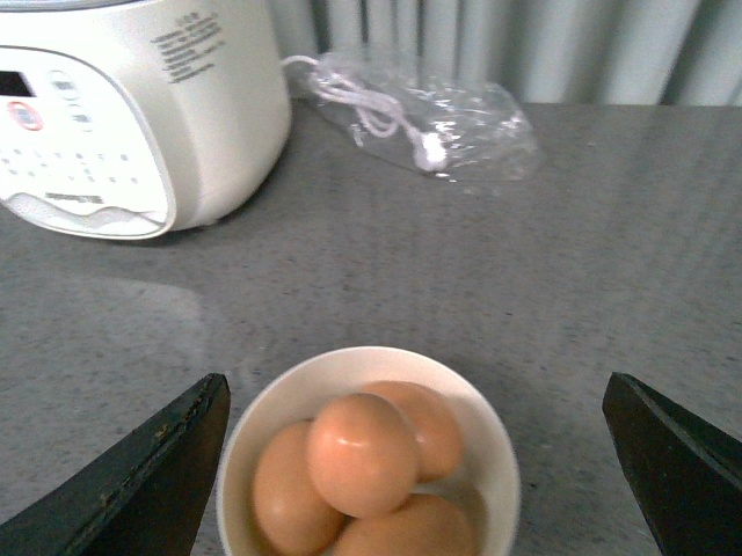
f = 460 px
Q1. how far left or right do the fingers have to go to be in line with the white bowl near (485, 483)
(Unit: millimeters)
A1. right by 39

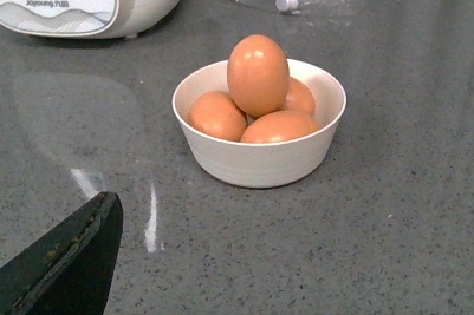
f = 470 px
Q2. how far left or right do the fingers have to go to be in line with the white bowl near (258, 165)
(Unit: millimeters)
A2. left by 14

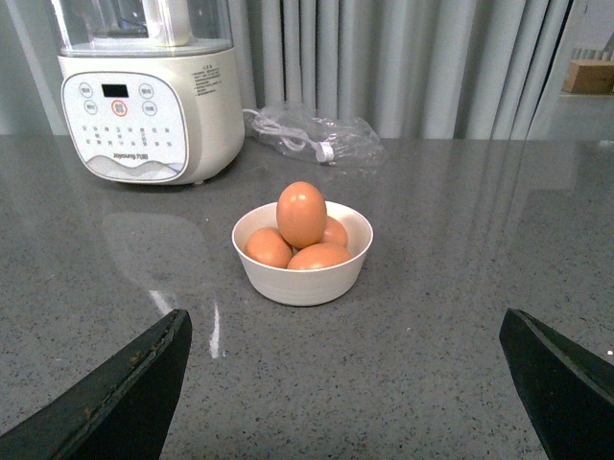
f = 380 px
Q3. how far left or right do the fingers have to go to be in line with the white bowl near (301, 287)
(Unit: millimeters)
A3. left by 14

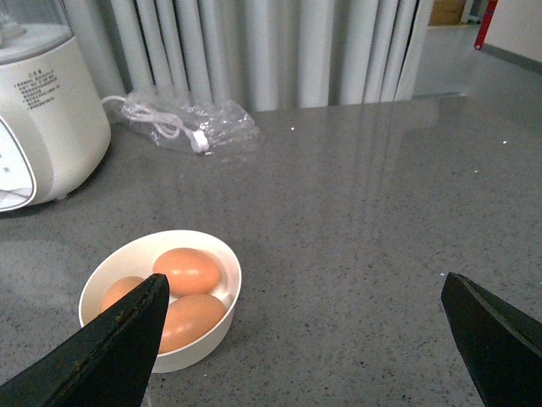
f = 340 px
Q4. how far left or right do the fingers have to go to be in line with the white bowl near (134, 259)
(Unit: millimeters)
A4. left by 126

